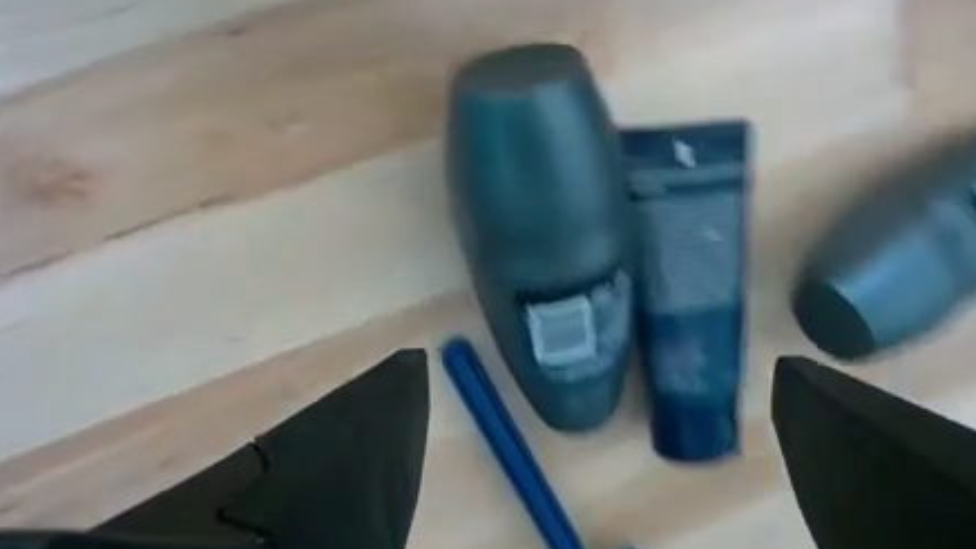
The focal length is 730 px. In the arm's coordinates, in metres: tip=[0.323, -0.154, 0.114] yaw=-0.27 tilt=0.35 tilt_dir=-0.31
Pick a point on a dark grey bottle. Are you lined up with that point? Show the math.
Dark grey bottle: at (534, 146)
Spot straight below the gripper: (481, 239)
Error right in the image ~ 0.011 m
Error up in the image ~ 0.023 m
Image right, in the arm's axes = (cos(yaw), sin(yaw)) = (cos(-0.27), sin(-0.27)) = (0.964, -0.267)
Image up, in the arm's axes = (-sin(yaw), cos(yaw)) = (0.267, 0.964)
Move = error right * image right + error up * image up = 0.011 * (0.964, -0.267) + 0.023 * (0.267, 0.964) = (0.017, 0.019) m
Target = tip + move = (0.323, -0.154) + (0.017, 0.019) = (0.340, -0.135) m
Distance to move = sqrt(0.017**2 + 0.019**2) = 0.025 m
Lined up (within 0.02 m)? 0.025 >= 0.02, so no
